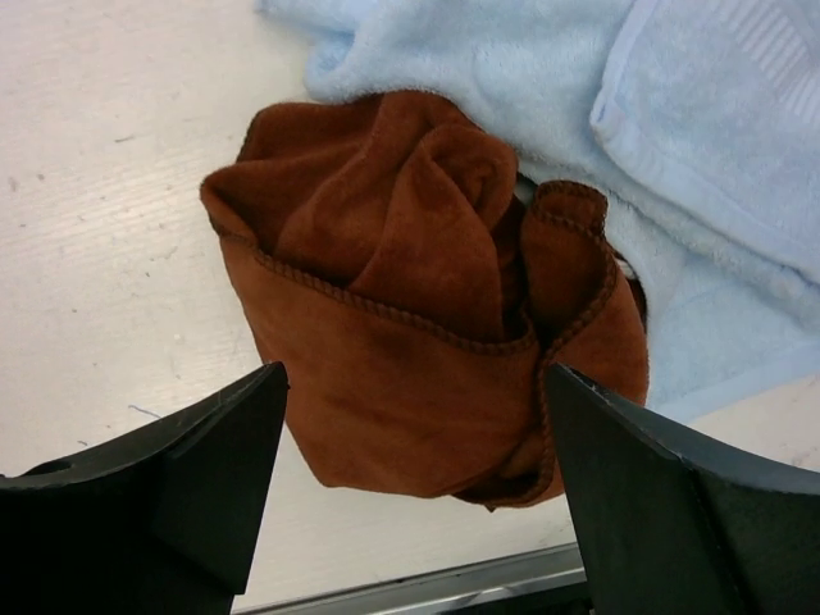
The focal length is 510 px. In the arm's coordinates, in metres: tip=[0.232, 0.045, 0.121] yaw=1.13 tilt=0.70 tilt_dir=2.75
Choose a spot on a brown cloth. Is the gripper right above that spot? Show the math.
Brown cloth: pixel (414, 300)
Where the gripper would land: (421, 344)
Gap right in the picture ~ -0.003 m
Gap up in the picture ~ 0.016 m
Picture right, in the arm's axes = (cos(yaw), sin(yaw)) = (cos(1.13), sin(1.13)) = (0.427, 0.904)
Picture up, in the arm's axes = (-sin(yaw), cos(yaw)) = (-0.904, 0.427)
Move = gap right * picture right + gap up * picture up = -0.003 * (0.427, 0.904) + 0.016 * (-0.904, 0.427) = (-0.016, 0.004) m
New position = tip + move = (0.232, 0.045) + (-0.016, 0.004) = (0.216, 0.049) m
Distance to move = sqrt((-0.016)**2 + 0.004**2) = 0.016 m
Lined up (within 0.02 m)? 0.016 < 0.02, so yes
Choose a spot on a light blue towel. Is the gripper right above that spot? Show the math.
Light blue towel: pixel (522, 63)
Where the gripper would land: (421, 344)
Gap right in the picture ~ 0.037 m
Gap up in the picture ~ 0.104 m
Picture right, in the arm's axes = (cos(yaw), sin(yaw)) = (cos(1.13), sin(1.13)) = (0.427, 0.904)
Picture up, in the arm's axes = (-sin(yaw), cos(yaw)) = (-0.904, 0.427)
Move = gap right * picture right + gap up * picture up = 0.037 * (0.427, 0.904) + 0.104 * (-0.904, 0.427) = (-0.078, 0.078) m
New position = tip + move = (0.232, 0.045) + (-0.078, 0.078) = (0.154, 0.123) m
Distance to move = sqrt((-0.078)**2 + 0.078**2) = 0.110 m
Lined up (within 0.02 m)? 0.110 >= 0.02, so no
